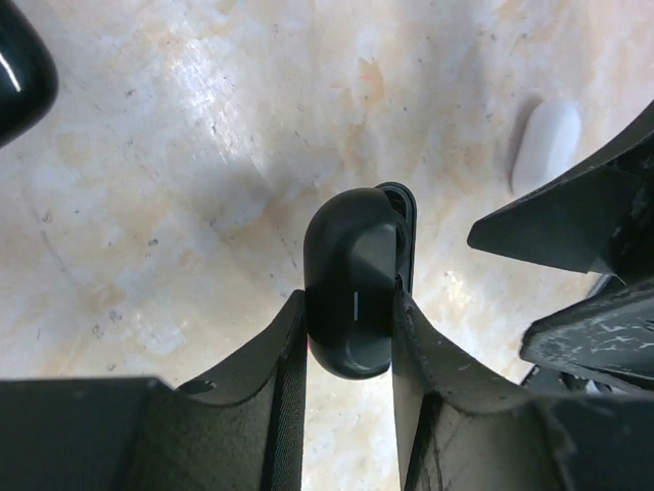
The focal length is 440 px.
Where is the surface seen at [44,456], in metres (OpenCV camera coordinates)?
(-0.019, 0.015, 0.031)

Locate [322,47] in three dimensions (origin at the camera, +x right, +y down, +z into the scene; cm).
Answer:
(-0.2, -7.9, 17.5)

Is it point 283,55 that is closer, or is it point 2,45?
point 2,45

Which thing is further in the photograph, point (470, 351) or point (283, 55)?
point (470, 351)

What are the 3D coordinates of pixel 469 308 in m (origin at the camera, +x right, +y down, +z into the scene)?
(0.093, 0.041, 0.282)

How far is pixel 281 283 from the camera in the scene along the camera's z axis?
19.3 centimetres

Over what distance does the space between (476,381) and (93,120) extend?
5.16 inches

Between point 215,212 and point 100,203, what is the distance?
1.50 inches

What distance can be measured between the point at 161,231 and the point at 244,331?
0.056m

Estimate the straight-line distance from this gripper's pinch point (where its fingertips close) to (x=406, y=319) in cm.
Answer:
3.6

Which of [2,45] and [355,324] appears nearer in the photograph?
[2,45]

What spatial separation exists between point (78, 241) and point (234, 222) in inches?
2.08

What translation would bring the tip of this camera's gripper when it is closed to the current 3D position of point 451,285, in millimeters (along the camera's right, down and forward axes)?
(67, 5, 115)

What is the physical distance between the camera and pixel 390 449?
0.271 metres

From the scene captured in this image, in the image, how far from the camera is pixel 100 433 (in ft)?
0.105

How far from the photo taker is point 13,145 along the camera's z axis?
129mm

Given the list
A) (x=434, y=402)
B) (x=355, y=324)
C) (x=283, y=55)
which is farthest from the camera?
(x=283, y=55)

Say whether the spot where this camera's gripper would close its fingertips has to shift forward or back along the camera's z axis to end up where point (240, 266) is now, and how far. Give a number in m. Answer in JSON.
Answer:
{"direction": "forward", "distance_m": 0.031}

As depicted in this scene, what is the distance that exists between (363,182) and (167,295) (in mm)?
97

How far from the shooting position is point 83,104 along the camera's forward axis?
0.445 feet

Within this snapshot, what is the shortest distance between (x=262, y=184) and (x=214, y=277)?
41 millimetres

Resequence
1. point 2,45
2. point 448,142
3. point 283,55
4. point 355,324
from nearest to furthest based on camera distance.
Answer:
point 2,45, point 355,324, point 283,55, point 448,142

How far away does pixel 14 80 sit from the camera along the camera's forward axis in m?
0.110

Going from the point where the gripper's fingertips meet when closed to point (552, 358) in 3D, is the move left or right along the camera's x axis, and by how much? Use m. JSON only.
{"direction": "right", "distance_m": 0.060}

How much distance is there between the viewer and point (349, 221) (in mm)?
132

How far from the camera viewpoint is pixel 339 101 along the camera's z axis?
0.186 metres

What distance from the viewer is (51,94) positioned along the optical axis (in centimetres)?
12.0
